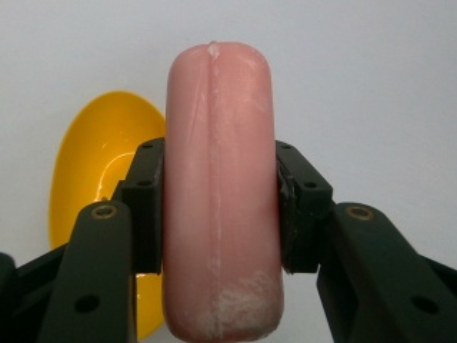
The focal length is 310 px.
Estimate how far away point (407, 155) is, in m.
0.234
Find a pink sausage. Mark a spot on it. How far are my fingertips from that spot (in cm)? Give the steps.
Where the fingertips would meet: at (208, 158), depth ≈ 10.8 cm
Pink sausage: at (222, 282), depth ≈ 7.5 cm
Forward = object depth - fingertip depth = 7.5 - 10.8 = -3.3 cm
Right of the fingertips ≈ 0.2 cm
Down from the fingertips ≈ 3.2 cm
Straight-line distance = √(forward² + right² + down²) = √((-3.3)² + 0.2² + 3.2²) = 4.6 cm
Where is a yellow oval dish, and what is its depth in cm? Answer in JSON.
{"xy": [119, 122], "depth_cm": 18.2}
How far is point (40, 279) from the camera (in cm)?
6.9
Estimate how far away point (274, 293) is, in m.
0.078
